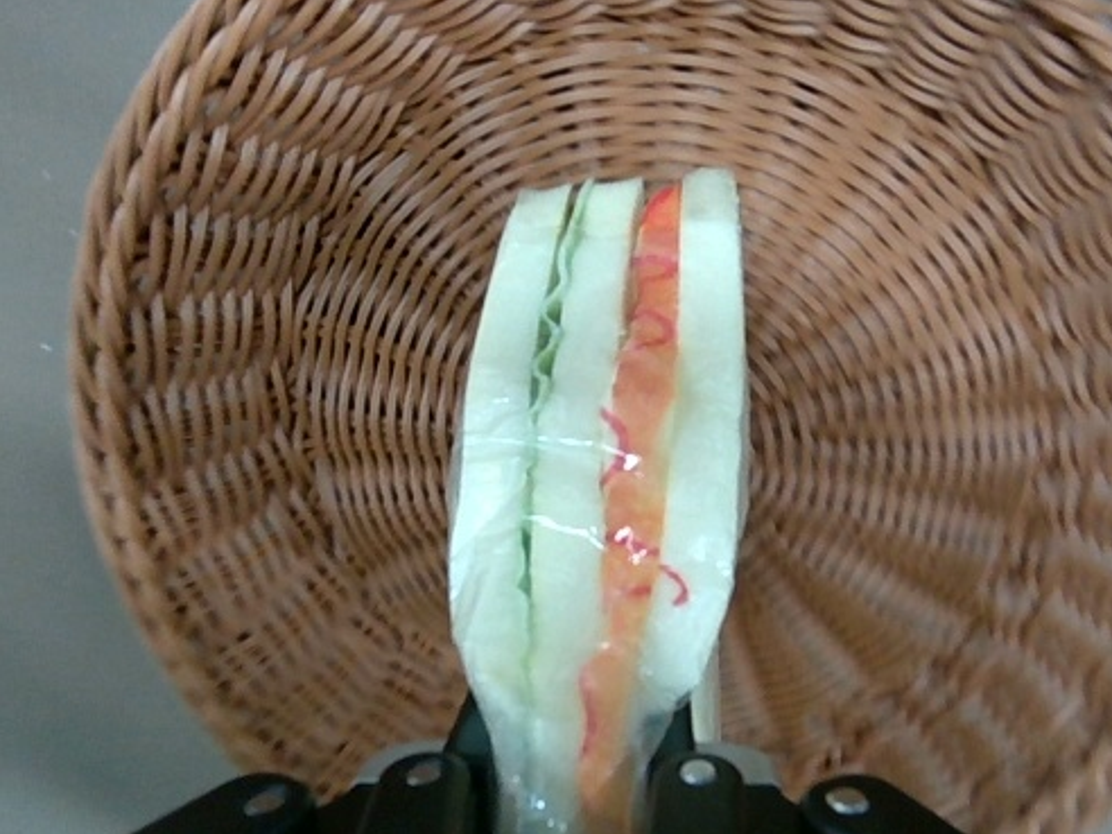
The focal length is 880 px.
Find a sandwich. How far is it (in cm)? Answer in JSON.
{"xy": [602, 548], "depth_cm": 14.3}
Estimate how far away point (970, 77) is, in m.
0.20
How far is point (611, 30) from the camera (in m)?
0.22
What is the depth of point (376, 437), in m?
0.26
